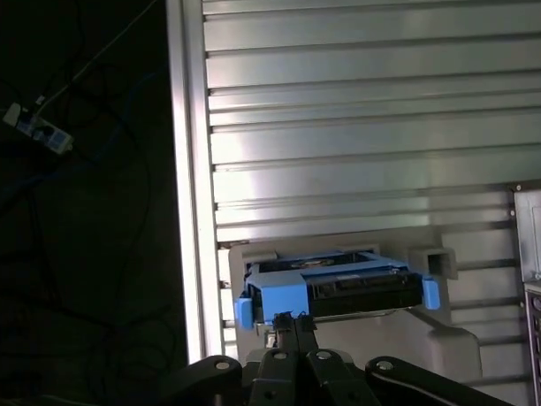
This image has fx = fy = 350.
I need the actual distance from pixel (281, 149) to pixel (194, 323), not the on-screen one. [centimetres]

19.6 centimetres or so.

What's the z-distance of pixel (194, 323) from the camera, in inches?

The camera is 13.8 inches from pixel (194, 323).

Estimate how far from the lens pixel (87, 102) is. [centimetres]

That's 116.8 centimetres.

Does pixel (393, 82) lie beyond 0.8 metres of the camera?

No.

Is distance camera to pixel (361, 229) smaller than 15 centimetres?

No.

